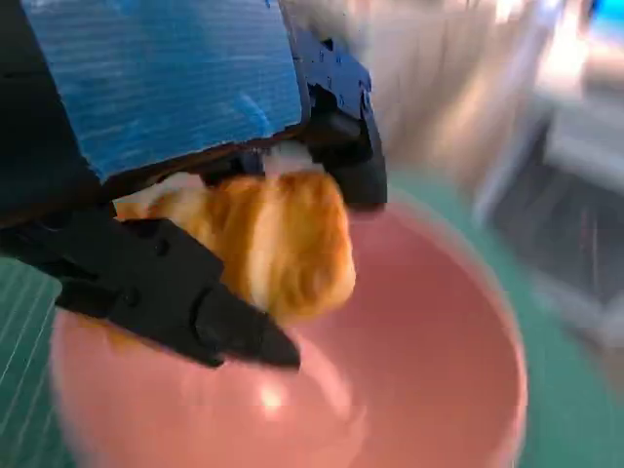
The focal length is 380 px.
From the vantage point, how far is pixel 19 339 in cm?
22.4

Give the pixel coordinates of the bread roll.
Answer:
(278, 245)

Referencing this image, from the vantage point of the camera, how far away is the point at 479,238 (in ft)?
1.444
